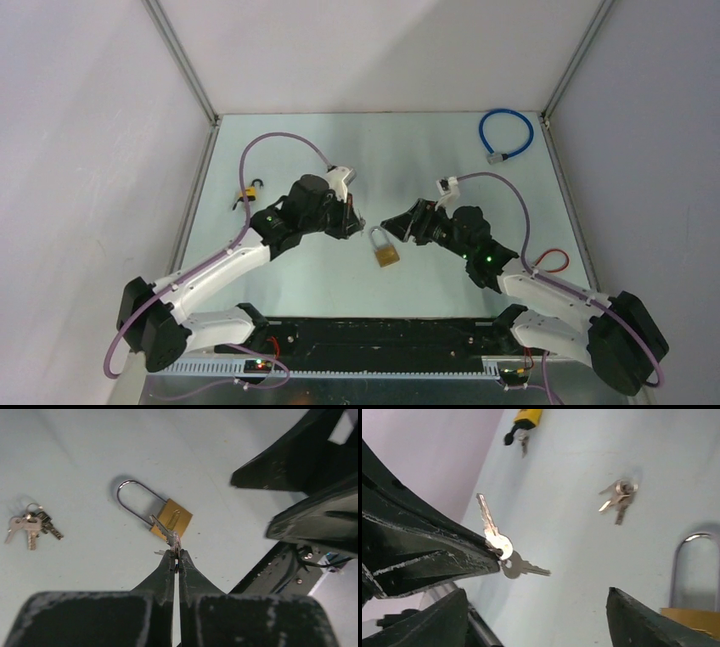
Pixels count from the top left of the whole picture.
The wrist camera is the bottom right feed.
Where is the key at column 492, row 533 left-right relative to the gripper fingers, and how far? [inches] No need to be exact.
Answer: 1in to the left
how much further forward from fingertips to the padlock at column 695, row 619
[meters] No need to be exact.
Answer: 0.04m
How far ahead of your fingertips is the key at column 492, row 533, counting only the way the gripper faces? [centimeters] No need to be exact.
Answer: 6cm
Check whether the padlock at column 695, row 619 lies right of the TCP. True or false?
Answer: true
